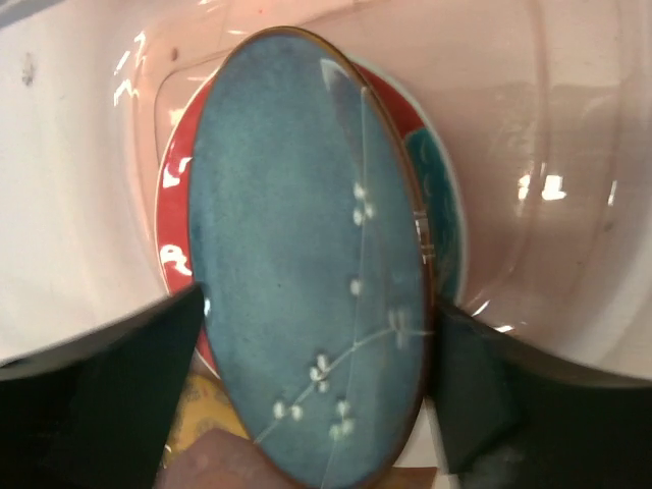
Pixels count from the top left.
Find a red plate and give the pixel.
x=175, y=194
